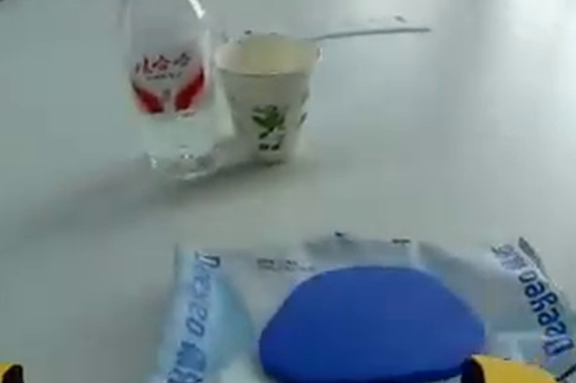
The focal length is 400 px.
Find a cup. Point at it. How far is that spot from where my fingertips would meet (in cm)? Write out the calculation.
Where the fingertips would meet: at (234, 345), depth ~ 12.4 cm
Cup: at (262, 127), depth ~ 27.5 cm
Ahead = object depth - fingertip depth = 27.5 - 12.4 = 15.1 cm
Right of the fingertips ~ 1.6 cm
Down from the fingertips ~ -9.4 cm
Total distance = sqrt(ahead**2 + right**2 + down**2) = sqrt(15.1**2 + 1.6**2 + (-9.4)**2) = 17.9 cm
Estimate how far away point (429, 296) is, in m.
0.185
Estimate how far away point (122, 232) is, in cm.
26.3
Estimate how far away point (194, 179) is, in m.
0.296
